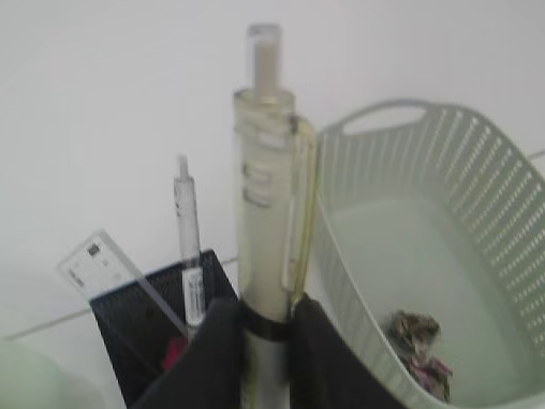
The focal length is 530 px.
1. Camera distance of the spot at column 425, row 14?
approximately 62.4 cm
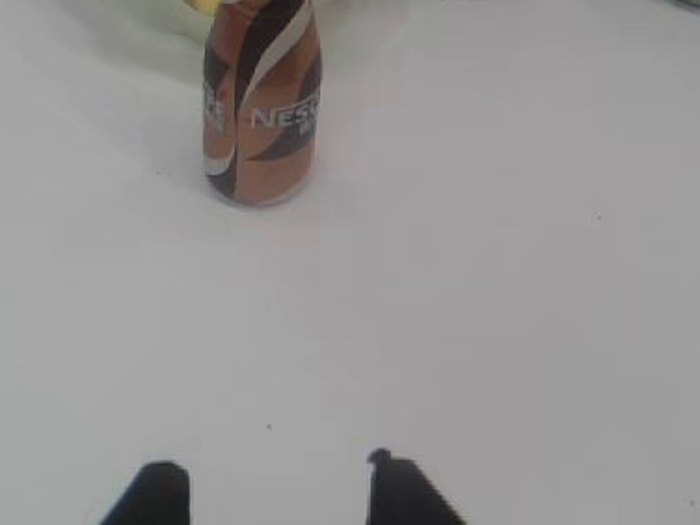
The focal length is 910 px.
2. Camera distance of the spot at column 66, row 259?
approximately 44.0 cm
